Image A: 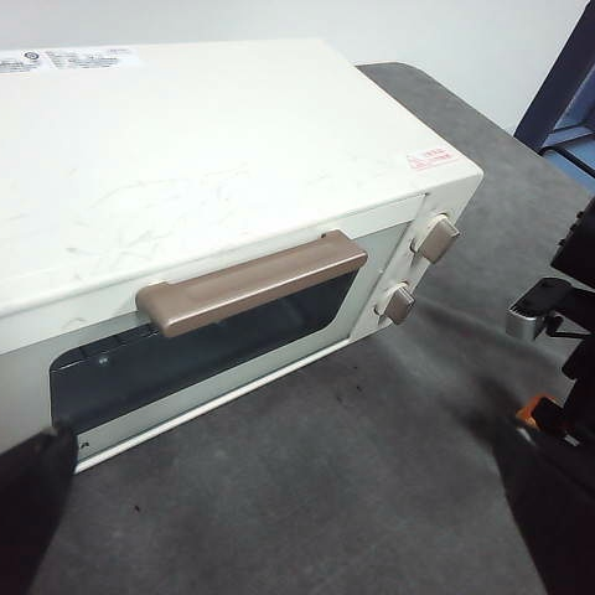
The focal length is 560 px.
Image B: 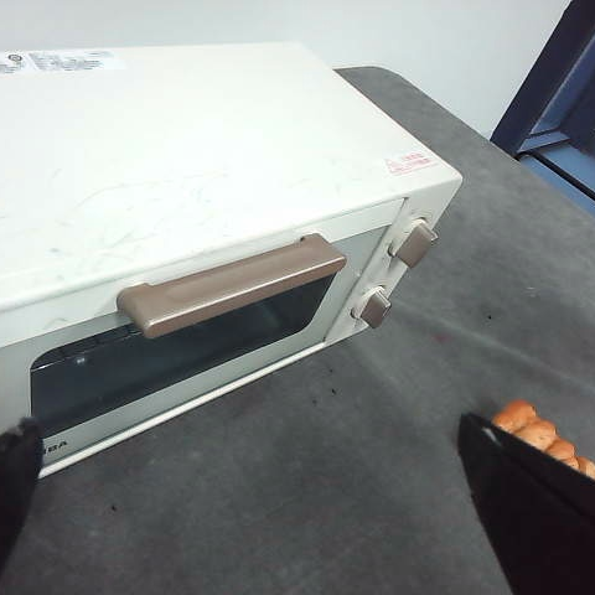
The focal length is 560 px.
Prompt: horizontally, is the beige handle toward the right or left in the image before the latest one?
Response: left

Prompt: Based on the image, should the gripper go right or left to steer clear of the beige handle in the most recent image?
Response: right

